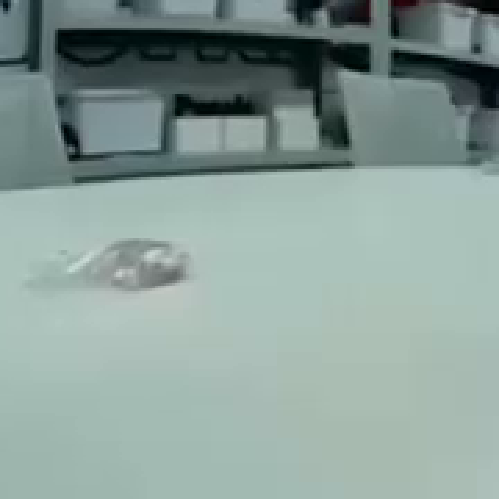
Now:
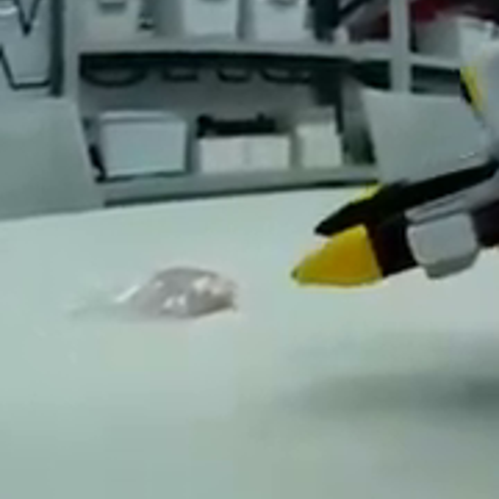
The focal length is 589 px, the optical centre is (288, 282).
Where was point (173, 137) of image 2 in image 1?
[149, 115]
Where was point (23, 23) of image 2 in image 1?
[3, 0]
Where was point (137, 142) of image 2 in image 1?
[113, 120]
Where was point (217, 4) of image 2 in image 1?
out of view
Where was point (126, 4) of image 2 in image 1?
out of view
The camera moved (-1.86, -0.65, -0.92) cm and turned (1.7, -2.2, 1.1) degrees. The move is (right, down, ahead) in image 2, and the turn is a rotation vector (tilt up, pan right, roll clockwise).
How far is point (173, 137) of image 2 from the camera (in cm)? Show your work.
In image 1: (149, 115)
Lens distortion: too large to triangulate
Depth ≈ 282.9 cm
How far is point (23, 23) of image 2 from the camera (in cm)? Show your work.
In image 1: (3, 0)
Lens distortion: too large to triangulate
Depth ≈ 268.6 cm
